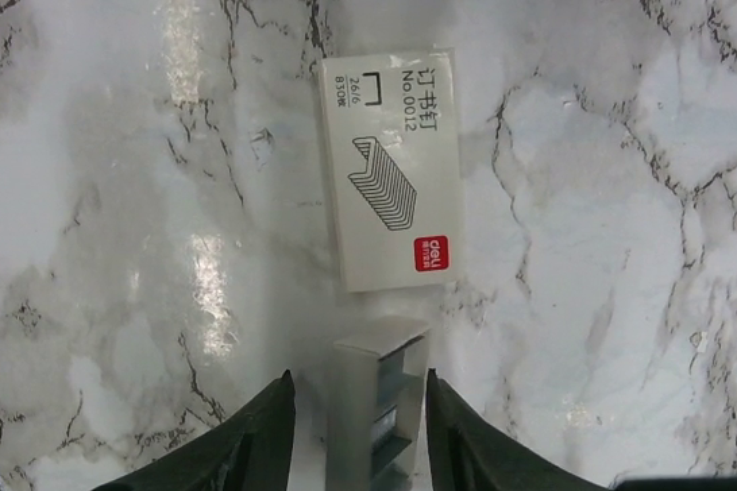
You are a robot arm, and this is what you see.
the box at <386, 103> forward offset from the fingertips along the gripper's axis: 3.4 cm.
the box at <386, 103> offset from gripper (L/R): 0.8 cm to the right.
